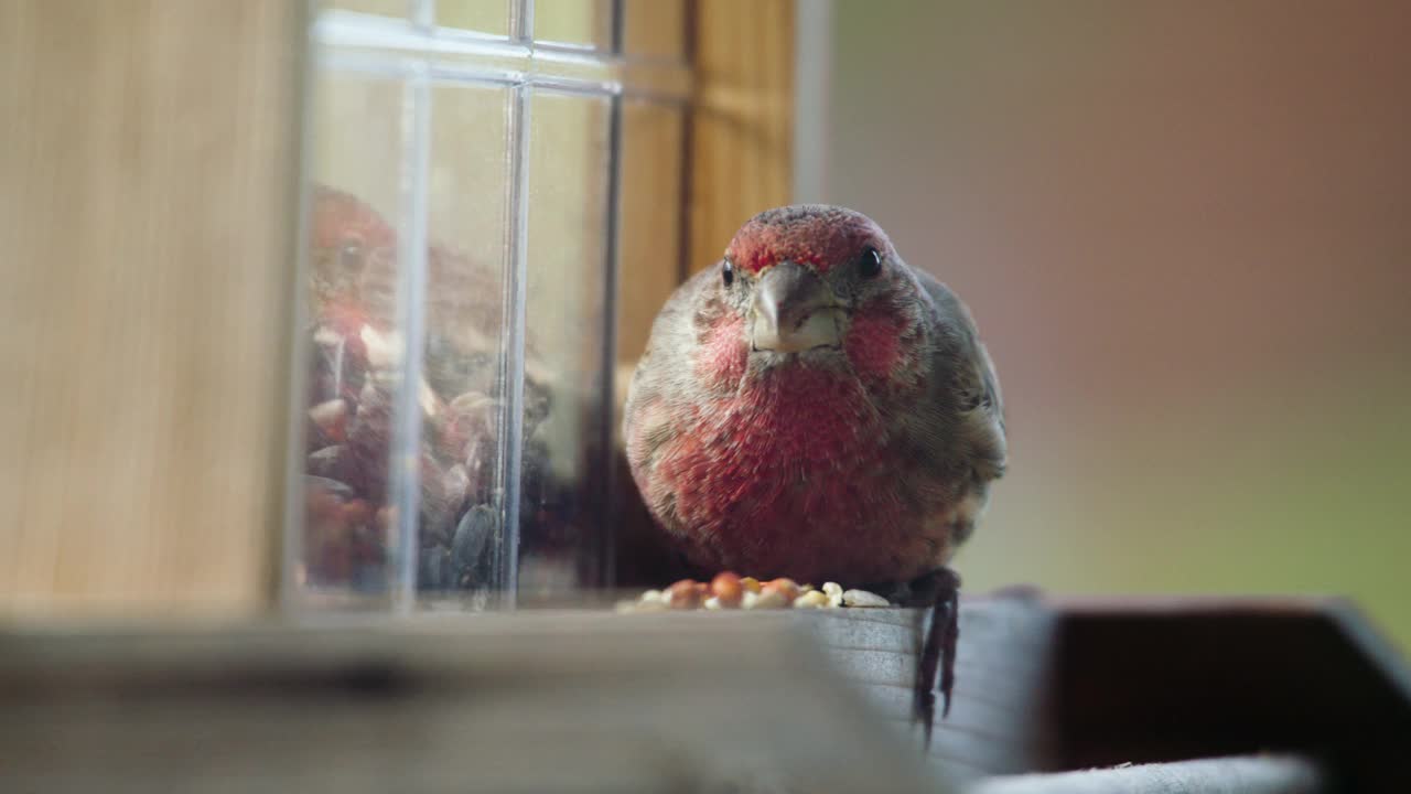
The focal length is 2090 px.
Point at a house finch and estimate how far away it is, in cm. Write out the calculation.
Location: (819, 417)
Edge pixels: (725, 251), (946, 701)
Size in the image = √((946 - 725)² + (701 - 251)²) = 501 px
Real size ≈ 8.2 cm
Distance = focal length × real size / size in the image = 2090 × 8.2 / 501 = 34.2 cm
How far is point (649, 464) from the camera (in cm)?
35.6
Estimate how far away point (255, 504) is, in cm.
24.0
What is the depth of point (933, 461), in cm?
34.4
